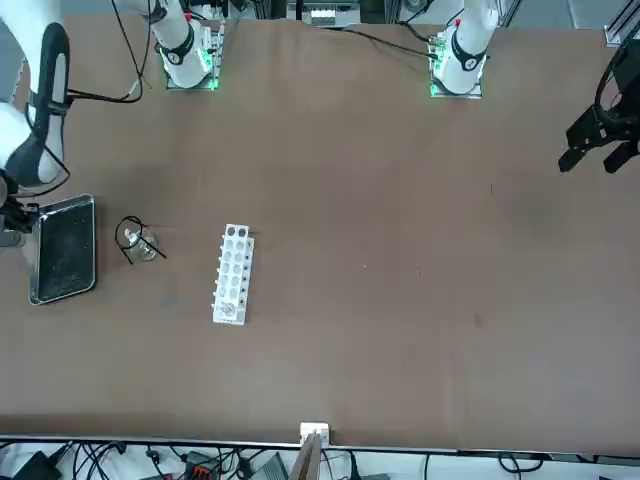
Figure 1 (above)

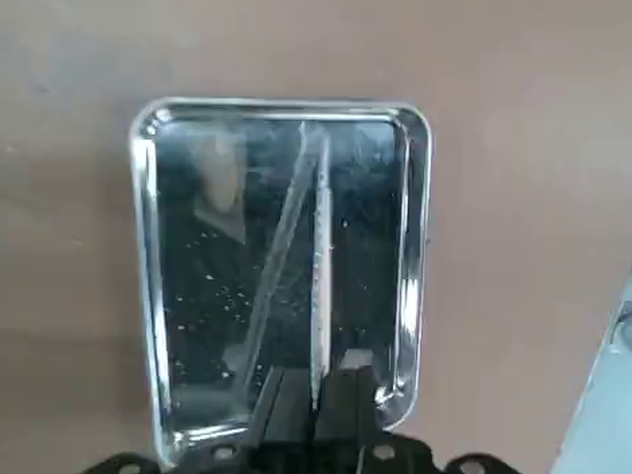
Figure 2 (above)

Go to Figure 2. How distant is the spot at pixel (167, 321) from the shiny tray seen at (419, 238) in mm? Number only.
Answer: 200
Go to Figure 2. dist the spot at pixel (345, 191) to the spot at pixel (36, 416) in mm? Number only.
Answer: 265
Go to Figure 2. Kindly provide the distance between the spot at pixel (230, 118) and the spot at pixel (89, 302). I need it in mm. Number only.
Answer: 155
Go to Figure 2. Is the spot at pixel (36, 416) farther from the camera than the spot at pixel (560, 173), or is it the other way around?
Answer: spot at pixel (560, 173)
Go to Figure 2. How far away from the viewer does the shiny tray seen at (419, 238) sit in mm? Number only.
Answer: 414
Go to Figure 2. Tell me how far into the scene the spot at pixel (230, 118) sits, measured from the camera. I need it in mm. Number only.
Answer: 352
